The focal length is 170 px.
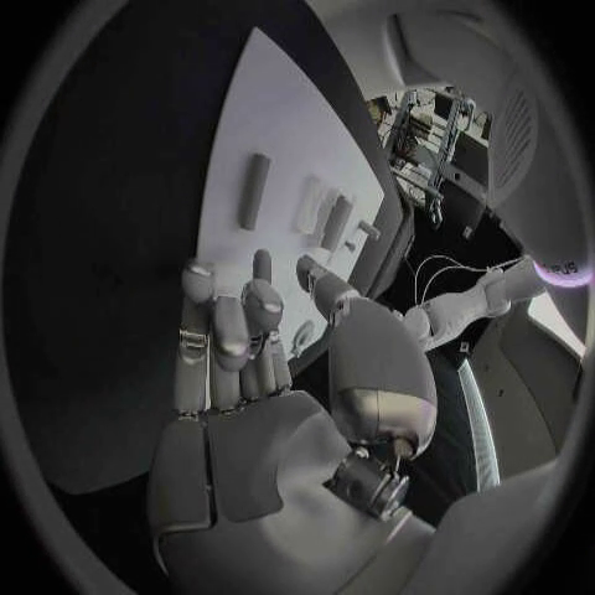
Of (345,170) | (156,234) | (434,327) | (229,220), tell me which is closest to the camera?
(156,234)

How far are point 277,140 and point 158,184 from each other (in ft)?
0.322

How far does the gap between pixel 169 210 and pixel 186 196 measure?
15 millimetres

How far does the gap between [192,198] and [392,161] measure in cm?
135.7

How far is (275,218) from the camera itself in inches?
6.53

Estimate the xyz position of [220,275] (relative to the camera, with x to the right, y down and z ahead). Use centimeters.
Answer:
(-7.0, -1.6, 15.2)

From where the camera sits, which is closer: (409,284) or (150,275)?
(150,275)

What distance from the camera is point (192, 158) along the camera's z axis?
8.9 centimetres

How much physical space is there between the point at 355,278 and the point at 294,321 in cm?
27.3

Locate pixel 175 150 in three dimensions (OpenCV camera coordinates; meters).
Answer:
(-0.078, -0.078, 0.078)

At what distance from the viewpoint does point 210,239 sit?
0.127 m

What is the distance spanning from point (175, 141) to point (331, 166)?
0.550 ft

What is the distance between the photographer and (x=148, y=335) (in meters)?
0.123

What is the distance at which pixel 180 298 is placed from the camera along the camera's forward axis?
0.133 m

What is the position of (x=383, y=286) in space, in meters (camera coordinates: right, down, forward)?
(0.744, -0.065, 1.252)

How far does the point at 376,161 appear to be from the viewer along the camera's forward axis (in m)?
0.246

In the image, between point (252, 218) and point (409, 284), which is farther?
point (409, 284)

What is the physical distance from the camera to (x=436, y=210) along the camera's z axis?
32.64 inches

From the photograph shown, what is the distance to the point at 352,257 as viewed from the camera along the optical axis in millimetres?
375

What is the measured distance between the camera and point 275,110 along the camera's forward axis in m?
0.103

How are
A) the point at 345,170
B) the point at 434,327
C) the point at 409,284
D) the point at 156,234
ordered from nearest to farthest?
the point at 156,234 → the point at 345,170 → the point at 434,327 → the point at 409,284

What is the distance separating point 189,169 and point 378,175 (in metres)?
0.333
